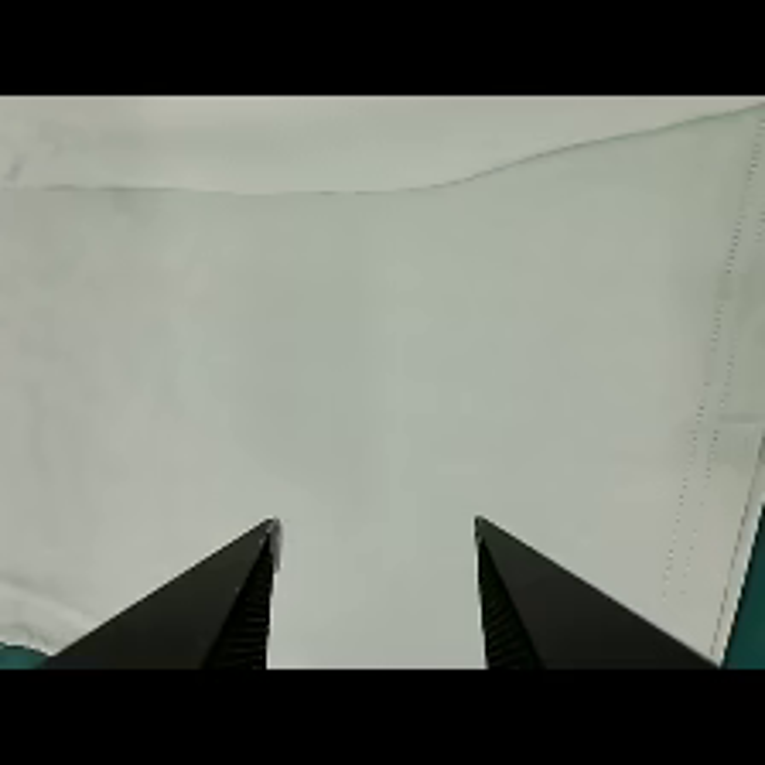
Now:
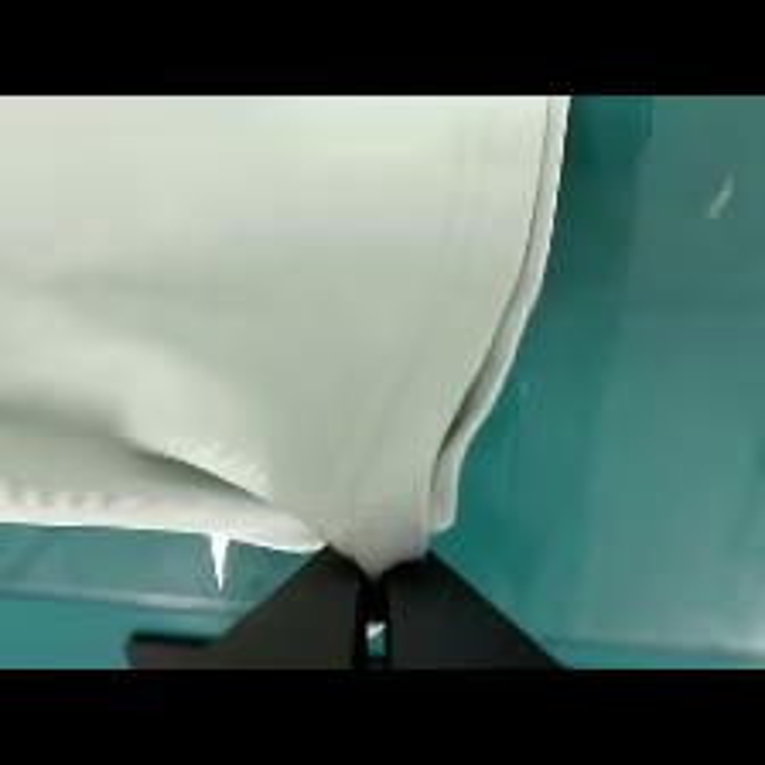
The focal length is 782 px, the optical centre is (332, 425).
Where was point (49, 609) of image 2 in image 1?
out of view
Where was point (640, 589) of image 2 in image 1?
out of view
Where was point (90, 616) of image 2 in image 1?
out of view
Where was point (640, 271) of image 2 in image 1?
out of view
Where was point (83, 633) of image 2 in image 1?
out of view
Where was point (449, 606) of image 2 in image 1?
on the gripper
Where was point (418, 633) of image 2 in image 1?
on the gripper
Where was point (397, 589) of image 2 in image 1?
on the gripper
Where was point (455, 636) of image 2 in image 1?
on the gripper
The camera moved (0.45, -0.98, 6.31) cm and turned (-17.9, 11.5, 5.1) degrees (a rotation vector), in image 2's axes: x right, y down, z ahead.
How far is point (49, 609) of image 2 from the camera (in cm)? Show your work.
In image 1: out of view, so can't triangulate
Estimated depth ≈ 37.5 cm
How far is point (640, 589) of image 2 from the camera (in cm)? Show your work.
In image 1: out of view, so can't triangulate
Estimated depth ≈ 31.1 cm
